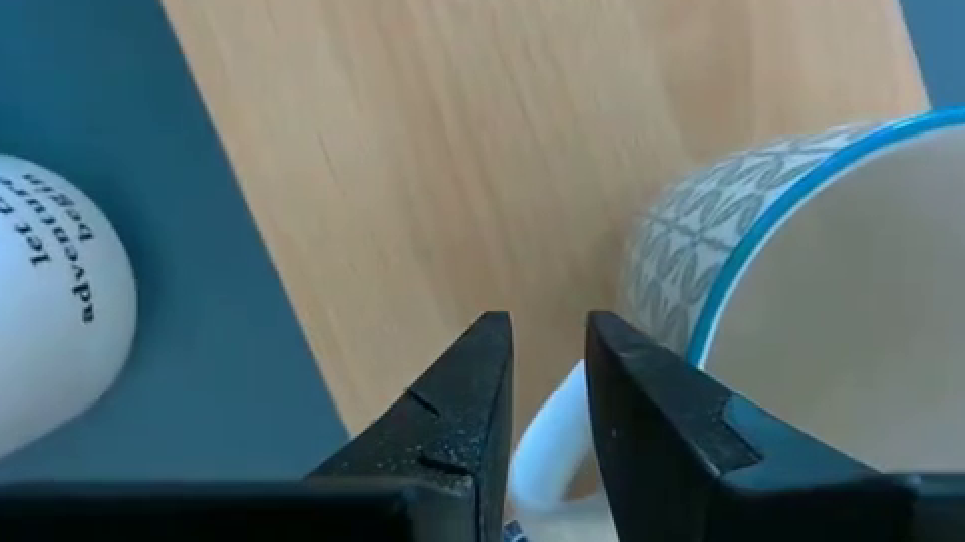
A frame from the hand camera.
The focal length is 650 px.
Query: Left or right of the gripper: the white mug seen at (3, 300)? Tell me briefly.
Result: That's left.
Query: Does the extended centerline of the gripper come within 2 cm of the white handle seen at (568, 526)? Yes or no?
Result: no
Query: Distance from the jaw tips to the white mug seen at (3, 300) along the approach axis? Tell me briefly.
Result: Approximately 5.8 cm.
